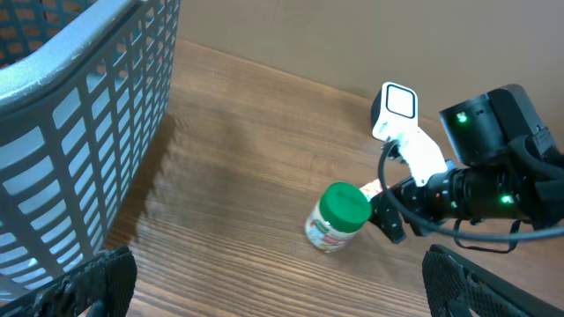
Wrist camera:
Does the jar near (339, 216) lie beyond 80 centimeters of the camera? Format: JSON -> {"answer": false}
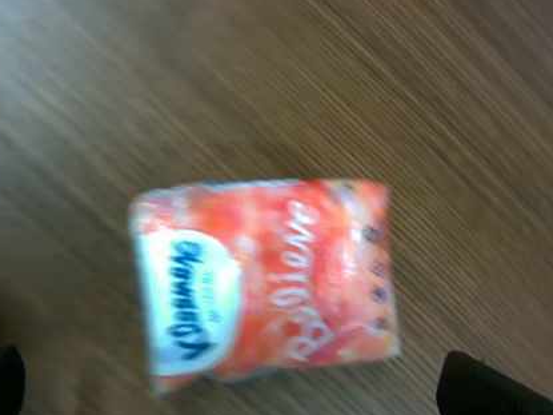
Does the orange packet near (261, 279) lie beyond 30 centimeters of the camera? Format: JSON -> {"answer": false}
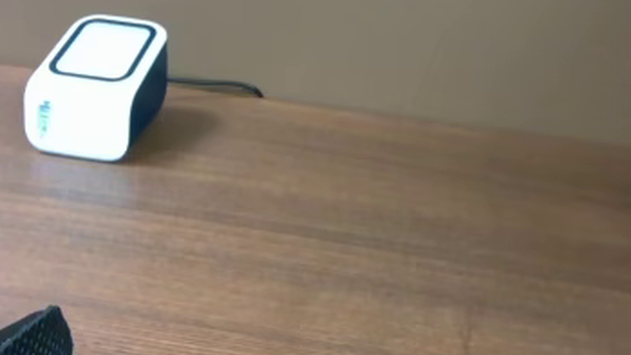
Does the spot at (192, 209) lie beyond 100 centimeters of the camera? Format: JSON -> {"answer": false}
